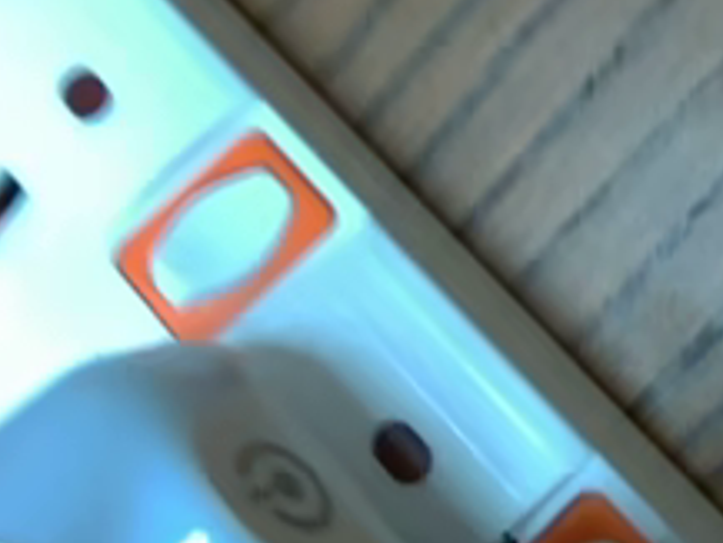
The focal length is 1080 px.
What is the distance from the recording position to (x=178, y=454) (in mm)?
88

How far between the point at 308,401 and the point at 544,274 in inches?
1.40

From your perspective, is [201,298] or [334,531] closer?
[334,531]

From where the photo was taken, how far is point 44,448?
0.300 feet

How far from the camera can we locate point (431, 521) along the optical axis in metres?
0.11

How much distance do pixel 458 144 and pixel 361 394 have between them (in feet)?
0.12

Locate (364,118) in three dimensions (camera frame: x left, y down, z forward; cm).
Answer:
(-0.1, -1.9, 13.9)

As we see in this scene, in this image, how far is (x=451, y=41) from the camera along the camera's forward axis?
0.13m

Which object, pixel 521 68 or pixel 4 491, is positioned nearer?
pixel 4 491

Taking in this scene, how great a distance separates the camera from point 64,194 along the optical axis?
12.7cm

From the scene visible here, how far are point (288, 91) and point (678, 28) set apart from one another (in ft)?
0.15

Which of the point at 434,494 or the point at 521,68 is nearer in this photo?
the point at 434,494

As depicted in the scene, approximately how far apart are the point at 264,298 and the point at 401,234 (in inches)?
0.62

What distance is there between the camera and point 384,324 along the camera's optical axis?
0.371 ft

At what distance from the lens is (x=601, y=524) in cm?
10.5

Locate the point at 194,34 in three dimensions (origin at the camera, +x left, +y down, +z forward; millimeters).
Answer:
(18, -27, 126)

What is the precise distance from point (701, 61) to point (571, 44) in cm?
1.6

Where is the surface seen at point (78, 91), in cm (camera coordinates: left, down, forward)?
(3.1, -2.0, 12.8)

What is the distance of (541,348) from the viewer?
0.394ft

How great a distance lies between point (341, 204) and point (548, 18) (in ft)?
0.11

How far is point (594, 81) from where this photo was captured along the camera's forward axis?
0.12 metres
